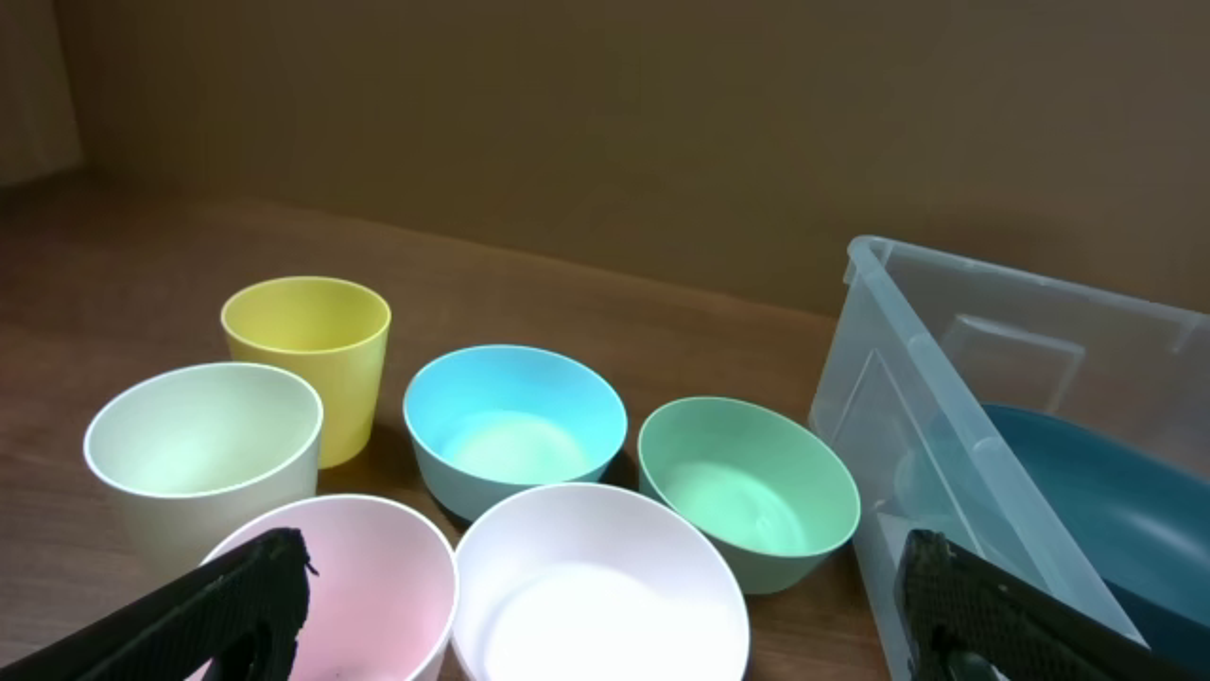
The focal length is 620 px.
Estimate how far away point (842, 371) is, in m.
0.394
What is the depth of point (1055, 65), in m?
0.508
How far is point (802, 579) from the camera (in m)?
0.324
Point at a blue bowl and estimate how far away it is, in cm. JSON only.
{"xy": [515, 415], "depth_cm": 39.0}
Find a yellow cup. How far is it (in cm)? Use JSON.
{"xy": [305, 322], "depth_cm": 33.4}
